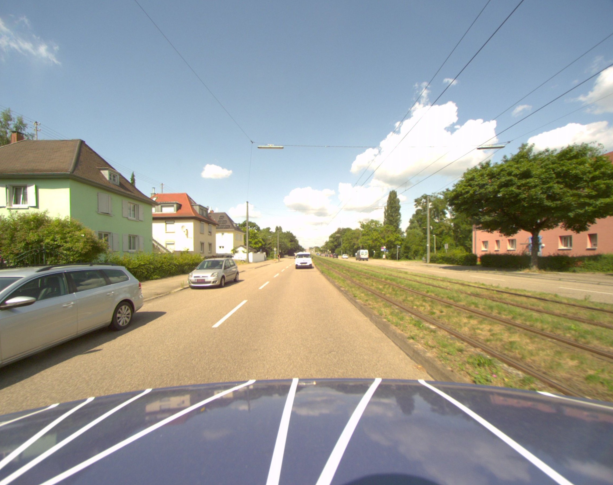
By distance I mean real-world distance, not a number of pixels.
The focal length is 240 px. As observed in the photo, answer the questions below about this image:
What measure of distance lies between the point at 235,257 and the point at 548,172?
40776 mm

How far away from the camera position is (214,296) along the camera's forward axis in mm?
9992

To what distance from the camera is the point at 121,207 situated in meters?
20.4

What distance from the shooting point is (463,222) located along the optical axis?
57.7 m

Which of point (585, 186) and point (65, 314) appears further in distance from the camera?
point (585, 186)

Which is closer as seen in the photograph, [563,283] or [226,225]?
[563,283]

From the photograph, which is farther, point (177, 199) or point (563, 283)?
point (177, 199)

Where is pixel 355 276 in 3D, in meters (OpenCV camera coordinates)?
(3.17, 2.23, 16.10)

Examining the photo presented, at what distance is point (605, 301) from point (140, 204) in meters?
30.3

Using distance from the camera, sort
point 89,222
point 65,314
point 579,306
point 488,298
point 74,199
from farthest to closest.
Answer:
point 89,222
point 74,199
point 488,298
point 579,306
point 65,314

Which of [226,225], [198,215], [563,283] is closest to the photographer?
[563,283]

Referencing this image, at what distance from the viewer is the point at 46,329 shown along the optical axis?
3489 millimetres

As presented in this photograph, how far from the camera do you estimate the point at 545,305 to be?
720 cm

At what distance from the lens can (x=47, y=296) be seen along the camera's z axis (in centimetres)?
479

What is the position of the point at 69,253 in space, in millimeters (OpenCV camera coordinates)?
(-10119, 455, 9957)

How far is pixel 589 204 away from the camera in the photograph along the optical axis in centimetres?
1685

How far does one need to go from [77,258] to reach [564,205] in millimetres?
27788

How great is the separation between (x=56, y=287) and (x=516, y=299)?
465 inches

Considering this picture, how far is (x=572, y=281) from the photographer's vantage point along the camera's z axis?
592 inches

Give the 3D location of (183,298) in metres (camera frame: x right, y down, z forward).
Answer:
(-5.09, 2.29, 9.74)

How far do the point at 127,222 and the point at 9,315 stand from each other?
21747mm

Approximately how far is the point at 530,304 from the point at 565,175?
15589 millimetres

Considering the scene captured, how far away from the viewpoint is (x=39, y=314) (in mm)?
3441
